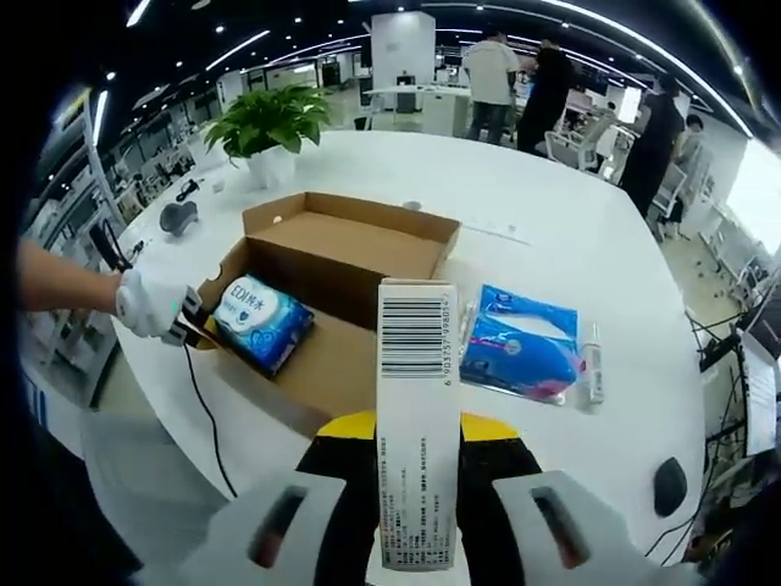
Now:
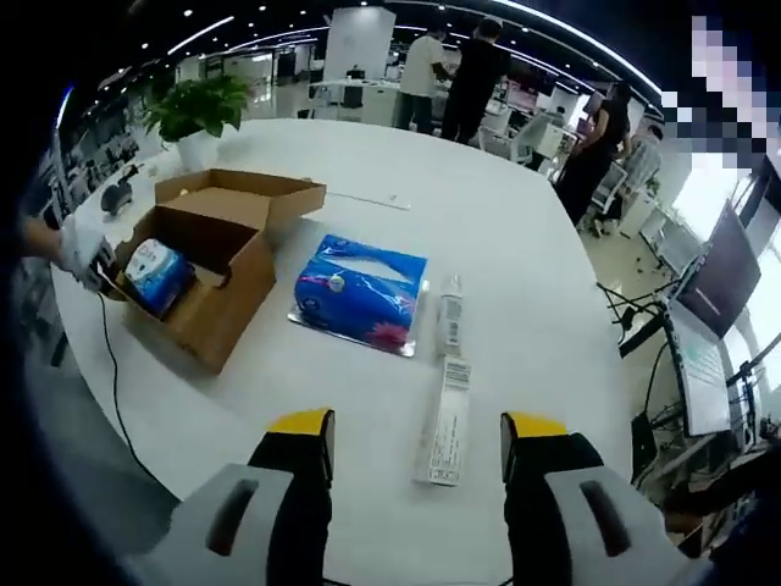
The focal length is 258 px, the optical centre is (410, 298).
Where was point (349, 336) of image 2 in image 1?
[509, 390]
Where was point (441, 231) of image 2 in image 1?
[564, 267]
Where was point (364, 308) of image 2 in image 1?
[537, 369]
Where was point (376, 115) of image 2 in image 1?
[438, 121]
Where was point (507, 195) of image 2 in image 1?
[603, 220]
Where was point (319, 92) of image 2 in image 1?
[373, 99]
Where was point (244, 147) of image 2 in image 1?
[322, 162]
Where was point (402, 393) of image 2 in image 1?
[556, 440]
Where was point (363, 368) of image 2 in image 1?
[524, 420]
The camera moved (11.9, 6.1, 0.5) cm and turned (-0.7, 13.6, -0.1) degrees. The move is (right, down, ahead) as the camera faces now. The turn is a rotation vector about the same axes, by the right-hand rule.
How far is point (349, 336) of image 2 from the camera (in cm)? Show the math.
In image 1: (509, 390)
Lens distortion: too large to triangulate
Depth by eye: about 29.1 cm
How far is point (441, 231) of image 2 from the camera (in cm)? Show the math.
In image 1: (564, 267)
Lens distortion: too large to triangulate
Depth by eye: about 45.3 cm
